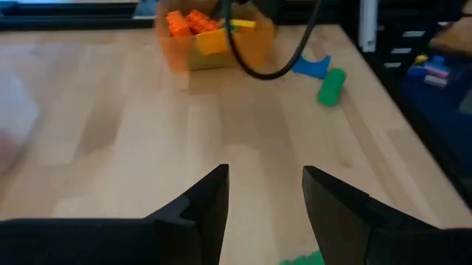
[request] What depth would a depth sensor at the camera report for the small green plastic brick @ x=333, y=83, in meters? Digits only.
[reply] 0.36
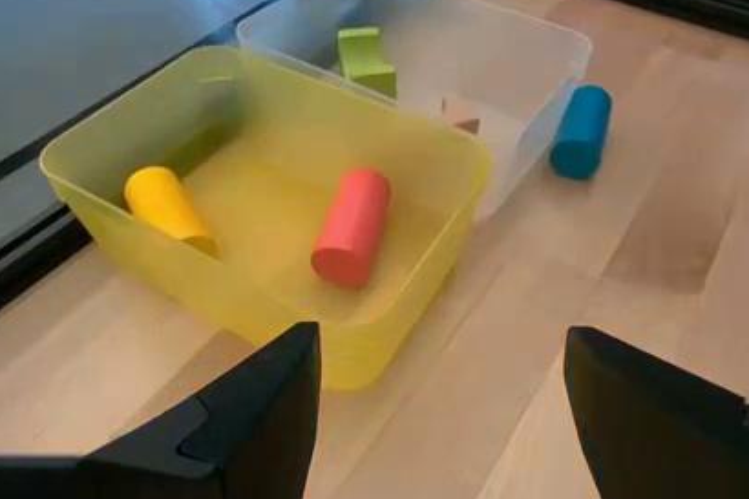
[request] What depth would a depth sensor at the camera report for the yellow bin @ x=256, y=130, in meters? Digits only.
[reply] 0.36
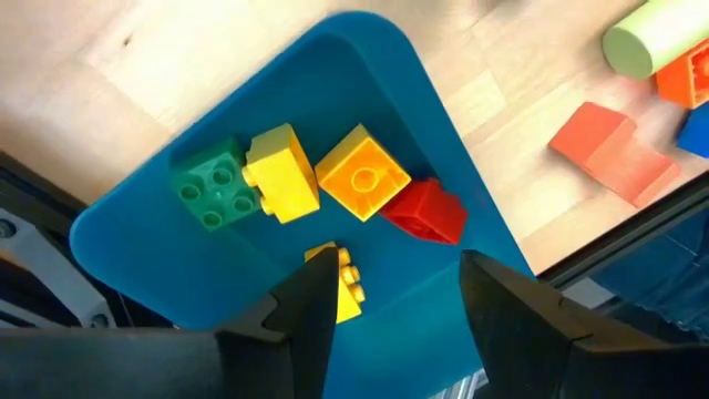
[request] What depth would a depth sensor at the camera report for the green block @ x=213, y=190, in meters? Digits only.
[reply] 0.16
